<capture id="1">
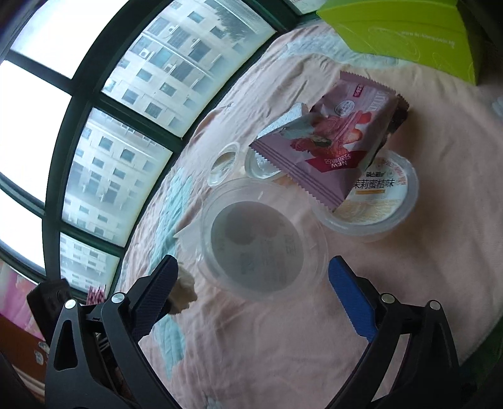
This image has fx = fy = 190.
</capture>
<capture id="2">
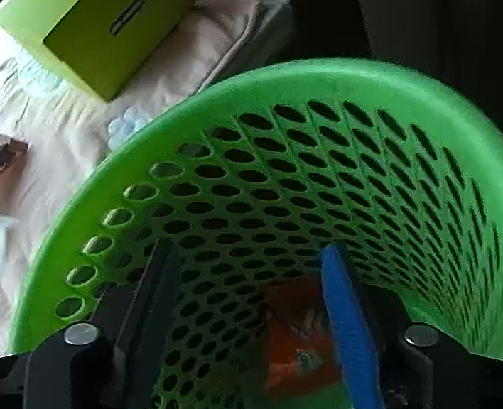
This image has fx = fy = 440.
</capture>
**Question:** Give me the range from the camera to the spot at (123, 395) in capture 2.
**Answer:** ~71 mm

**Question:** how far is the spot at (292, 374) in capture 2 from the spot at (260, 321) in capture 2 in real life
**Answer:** ~70 mm

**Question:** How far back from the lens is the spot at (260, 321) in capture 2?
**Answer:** ~383 mm

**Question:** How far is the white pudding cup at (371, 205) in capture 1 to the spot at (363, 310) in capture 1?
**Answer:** ~59 mm

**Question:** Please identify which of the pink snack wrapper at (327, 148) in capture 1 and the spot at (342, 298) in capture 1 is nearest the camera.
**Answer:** the spot at (342, 298) in capture 1

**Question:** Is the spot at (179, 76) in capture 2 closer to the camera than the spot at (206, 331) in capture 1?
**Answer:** no

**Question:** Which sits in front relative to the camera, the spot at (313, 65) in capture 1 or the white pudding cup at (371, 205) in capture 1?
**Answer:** the white pudding cup at (371, 205) in capture 1

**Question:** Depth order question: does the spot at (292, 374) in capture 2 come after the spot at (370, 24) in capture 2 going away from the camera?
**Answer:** no

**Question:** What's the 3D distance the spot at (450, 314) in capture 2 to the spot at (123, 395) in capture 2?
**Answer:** ~298 mm

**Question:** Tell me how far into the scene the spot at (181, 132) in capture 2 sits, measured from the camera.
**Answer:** ~281 mm

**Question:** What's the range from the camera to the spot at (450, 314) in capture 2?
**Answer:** ~307 mm

